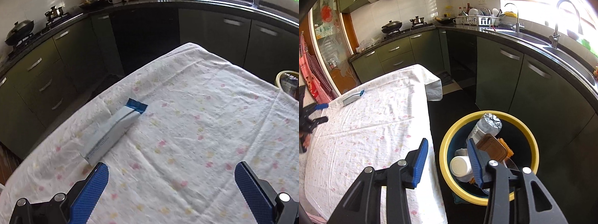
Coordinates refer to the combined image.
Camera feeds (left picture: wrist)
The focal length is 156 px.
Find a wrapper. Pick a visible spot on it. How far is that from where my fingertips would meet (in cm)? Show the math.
Where the fingertips would meet: pixel (169, 162), depth ≈ 13.1 cm
Wrapper: pixel (114, 132), depth ≈ 21.0 cm
Ahead = object depth − fingertip depth = 21.0 − 13.1 = 7.9 cm
Right of the fingertips ≈ -7.7 cm
Down from the fingertips ≈ -2.0 cm
Straight-line distance = √(ahead² + right² + down²) = √(7.9² + (-7.7)² + (-2.0)²) = 11.2 cm
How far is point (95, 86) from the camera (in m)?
1.424
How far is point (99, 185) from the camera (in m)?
0.092
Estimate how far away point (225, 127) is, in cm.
22.3
